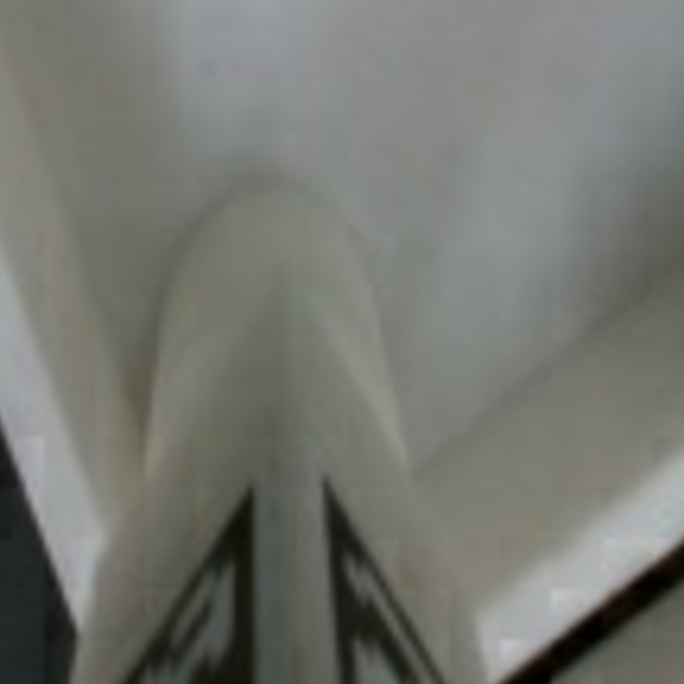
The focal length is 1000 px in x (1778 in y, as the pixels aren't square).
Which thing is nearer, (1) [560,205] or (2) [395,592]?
(2) [395,592]

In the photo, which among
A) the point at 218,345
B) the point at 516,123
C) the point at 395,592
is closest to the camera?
the point at 395,592

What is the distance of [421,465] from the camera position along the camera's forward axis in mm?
152

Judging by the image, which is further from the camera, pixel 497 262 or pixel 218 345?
pixel 497 262

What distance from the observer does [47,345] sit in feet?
0.389

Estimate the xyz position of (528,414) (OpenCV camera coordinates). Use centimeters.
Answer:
(2.7, 0.6, 14.6)

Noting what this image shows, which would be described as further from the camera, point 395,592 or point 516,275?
point 516,275

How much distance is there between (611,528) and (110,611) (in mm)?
63

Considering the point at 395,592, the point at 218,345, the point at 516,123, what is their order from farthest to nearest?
the point at 516,123 → the point at 218,345 → the point at 395,592

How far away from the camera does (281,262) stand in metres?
0.129

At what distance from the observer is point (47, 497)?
0.116 metres

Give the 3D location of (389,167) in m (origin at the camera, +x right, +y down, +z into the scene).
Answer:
(0.007, -0.014, 0.142)

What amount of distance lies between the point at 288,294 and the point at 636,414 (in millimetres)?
49

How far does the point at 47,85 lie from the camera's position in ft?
0.437

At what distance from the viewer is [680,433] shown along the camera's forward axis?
0.127 m

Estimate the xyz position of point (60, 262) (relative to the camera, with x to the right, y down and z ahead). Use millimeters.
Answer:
(-38, -6, 134)

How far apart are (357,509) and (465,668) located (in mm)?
16

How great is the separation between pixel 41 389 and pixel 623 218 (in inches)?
3.29

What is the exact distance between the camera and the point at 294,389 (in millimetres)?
98

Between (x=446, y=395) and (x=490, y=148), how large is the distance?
22 millimetres

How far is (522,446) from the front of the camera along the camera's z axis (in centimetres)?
14.2

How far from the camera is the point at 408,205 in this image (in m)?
0.143

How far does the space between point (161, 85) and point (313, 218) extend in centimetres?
2.3
